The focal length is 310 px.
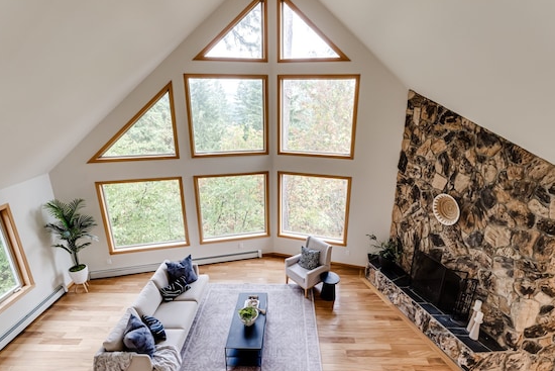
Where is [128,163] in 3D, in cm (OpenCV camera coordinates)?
(-290, -42, 616)

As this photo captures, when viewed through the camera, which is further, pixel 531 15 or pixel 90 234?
pixel 90 234

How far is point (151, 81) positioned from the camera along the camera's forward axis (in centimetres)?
588

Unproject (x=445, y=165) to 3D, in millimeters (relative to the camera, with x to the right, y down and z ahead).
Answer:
(2776, -327, 5073)

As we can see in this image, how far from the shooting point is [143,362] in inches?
150

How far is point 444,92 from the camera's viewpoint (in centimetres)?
421

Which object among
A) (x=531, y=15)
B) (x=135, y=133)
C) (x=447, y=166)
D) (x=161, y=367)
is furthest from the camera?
(x=135, y=133)

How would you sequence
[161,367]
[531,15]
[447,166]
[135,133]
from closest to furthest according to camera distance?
[531,15], [161,367], [447,166], [135,133]

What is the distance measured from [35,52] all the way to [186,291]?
403cm

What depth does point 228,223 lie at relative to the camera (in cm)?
715

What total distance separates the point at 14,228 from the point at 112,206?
162 centimetres

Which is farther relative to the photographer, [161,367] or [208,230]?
[208,230]

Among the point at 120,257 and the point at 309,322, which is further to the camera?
the point at 120,257

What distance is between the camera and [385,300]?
579cm

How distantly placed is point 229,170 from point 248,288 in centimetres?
249

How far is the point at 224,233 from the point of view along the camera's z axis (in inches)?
283

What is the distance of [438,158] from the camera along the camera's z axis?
5.20m

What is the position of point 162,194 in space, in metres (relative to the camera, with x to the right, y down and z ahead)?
(-2.40, 0.20, 6.59)

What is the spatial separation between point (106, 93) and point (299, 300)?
4.75 metres

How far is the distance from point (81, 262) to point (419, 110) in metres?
7.27

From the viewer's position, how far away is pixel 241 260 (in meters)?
7.31

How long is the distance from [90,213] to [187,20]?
13.5 feet

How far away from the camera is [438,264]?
513 cm
